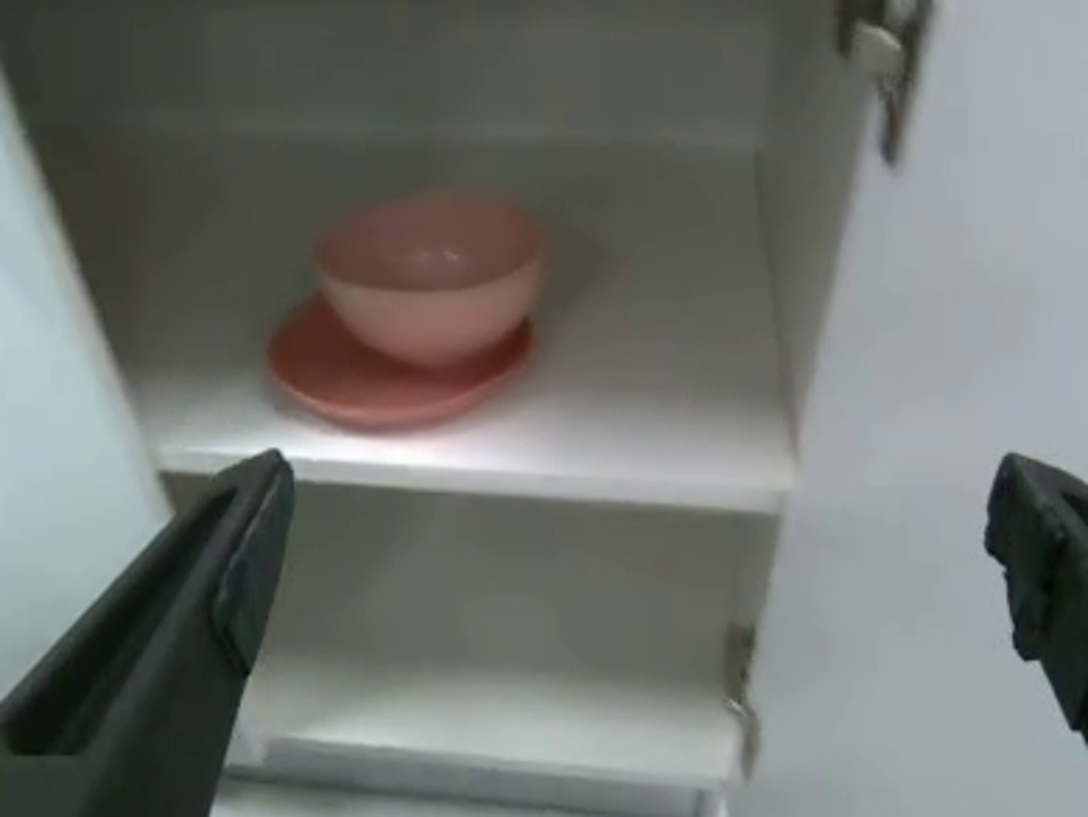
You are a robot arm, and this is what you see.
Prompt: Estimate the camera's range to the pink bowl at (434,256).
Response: 0.604 m

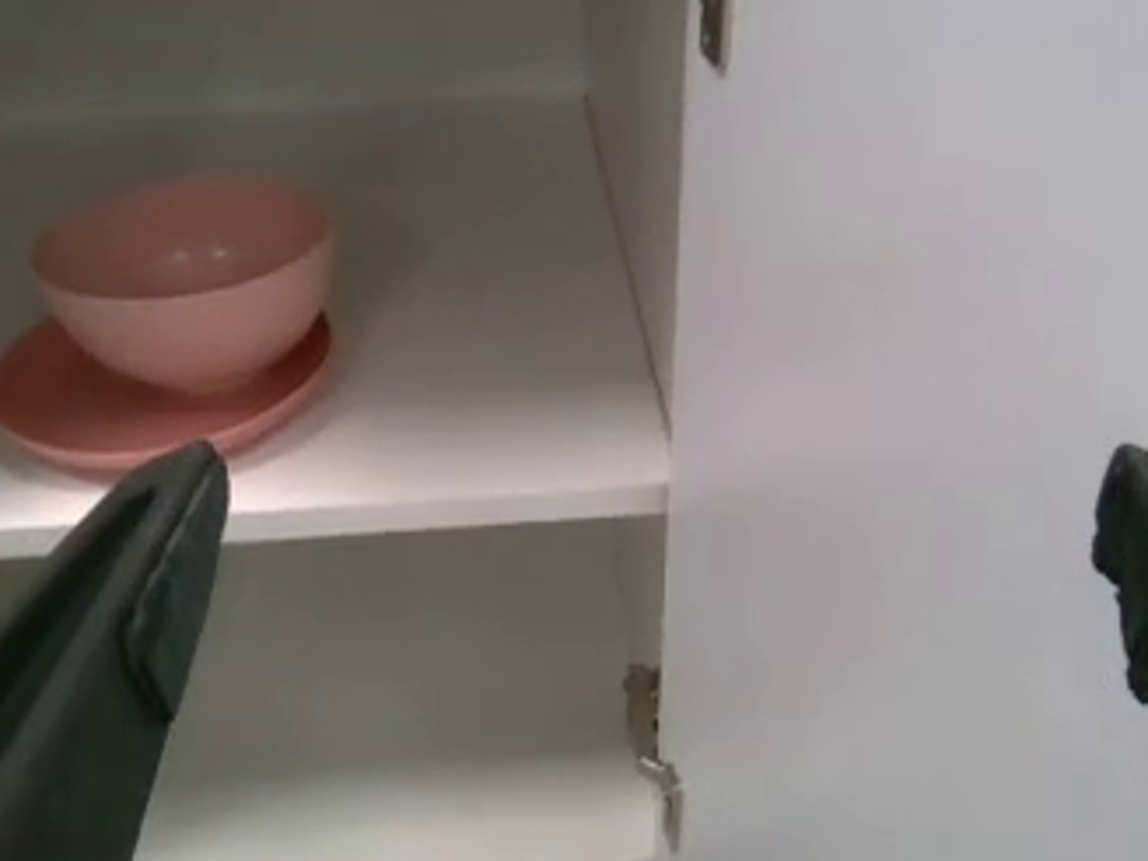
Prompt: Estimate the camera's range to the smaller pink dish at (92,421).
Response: 0.521 m

